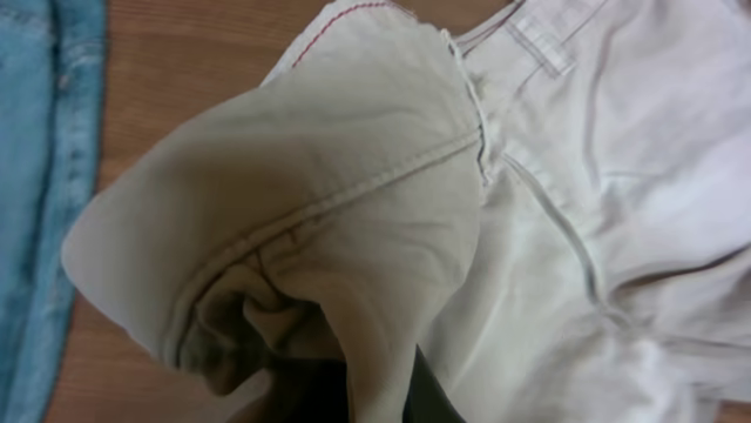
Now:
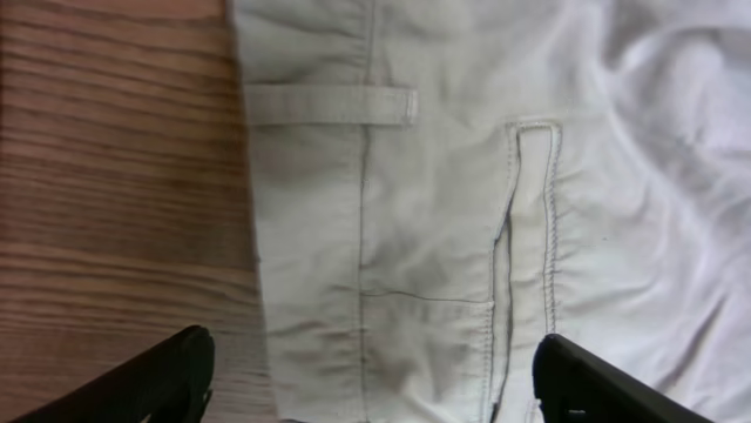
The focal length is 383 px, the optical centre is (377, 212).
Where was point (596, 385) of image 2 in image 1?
on the gripper
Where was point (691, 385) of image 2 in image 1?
out of view
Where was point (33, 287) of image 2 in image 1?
[87, 364]
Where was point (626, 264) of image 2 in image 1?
[529, 348]
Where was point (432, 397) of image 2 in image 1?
out of view
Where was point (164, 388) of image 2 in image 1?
on the gripper
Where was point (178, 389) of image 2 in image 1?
on the gripper
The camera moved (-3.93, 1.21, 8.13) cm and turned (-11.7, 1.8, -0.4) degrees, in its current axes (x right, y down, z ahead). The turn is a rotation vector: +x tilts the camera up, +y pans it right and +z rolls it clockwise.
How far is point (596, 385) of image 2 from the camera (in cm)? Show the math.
In image 1: it moves with the camera, so can't triangulate
Depth ≈ 7.1 cm
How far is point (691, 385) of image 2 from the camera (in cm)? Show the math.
In image 1: out of view, so can't triangulate
Depth ≈ 23.3 cm
